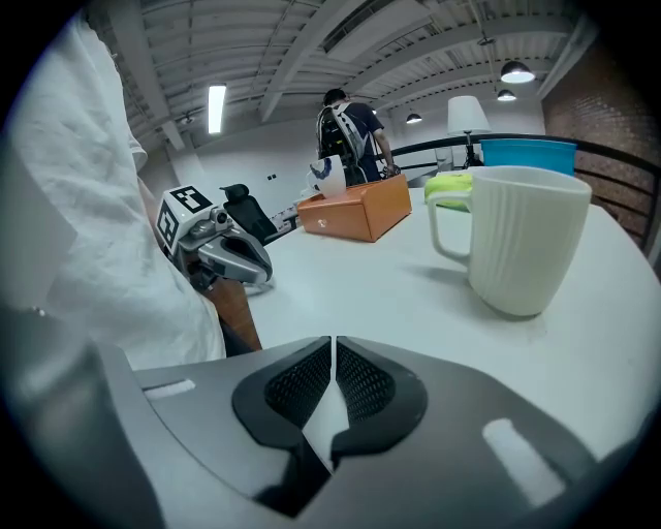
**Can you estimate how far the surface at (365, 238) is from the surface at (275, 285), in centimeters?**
That's roughly 16.9 cm.

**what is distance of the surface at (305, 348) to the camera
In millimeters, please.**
89 mm, roughly.

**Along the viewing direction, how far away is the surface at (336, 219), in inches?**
It's about 11.8 in away.

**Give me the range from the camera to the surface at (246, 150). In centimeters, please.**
About 297.7 cm.

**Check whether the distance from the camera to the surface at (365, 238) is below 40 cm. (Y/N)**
Y

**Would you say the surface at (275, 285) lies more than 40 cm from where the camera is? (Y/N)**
N

